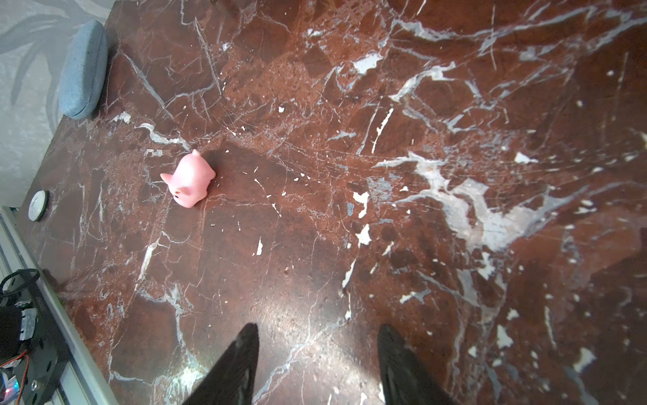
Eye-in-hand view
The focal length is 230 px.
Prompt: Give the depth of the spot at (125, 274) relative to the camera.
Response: Along the camera's viewing axis, the spot at (125, 274) is 25 cm out.

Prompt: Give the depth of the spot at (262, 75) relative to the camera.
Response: Along the camera's viewing axis, the spot at (262, 75) is 22 cm out.

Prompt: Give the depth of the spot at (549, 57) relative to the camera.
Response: Along the camera's viewing axis, the spot at (549, 57) is 13 cm out.

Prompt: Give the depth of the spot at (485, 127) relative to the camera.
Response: Along the camera's viewing axis, the spot at (485, 127) is 13 cm out.

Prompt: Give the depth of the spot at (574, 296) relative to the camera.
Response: Along the camera's viewing axis, the spot at (574, 296) is 11 cm out.

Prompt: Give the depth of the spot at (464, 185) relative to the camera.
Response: Along the camera's viewing axis, the spot at (464, 185) is 13 cm out.

